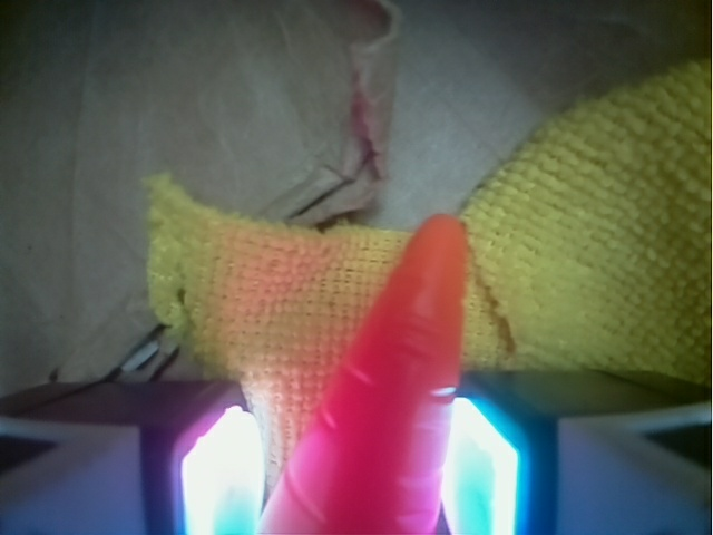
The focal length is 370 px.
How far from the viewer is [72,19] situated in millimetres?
64

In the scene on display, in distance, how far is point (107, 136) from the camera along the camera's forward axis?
66 millimetres

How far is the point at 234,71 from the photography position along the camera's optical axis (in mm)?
66

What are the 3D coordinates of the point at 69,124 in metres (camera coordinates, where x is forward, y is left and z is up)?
(0.065, 0.051, 0.028)

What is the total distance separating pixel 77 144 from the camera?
6.6 cm

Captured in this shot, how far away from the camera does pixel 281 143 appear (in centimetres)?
6.7

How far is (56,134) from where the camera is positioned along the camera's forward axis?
65 millimetres

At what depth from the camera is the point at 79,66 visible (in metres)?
0.07

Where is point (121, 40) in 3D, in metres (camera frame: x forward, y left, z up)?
(0.065, 0.041, 0.044)

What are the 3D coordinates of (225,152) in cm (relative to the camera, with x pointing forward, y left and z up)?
(6.7, 2.1, 2.2)

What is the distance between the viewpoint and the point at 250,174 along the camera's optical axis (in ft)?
0.22

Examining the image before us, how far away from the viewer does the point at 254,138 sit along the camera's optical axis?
2.63 inches
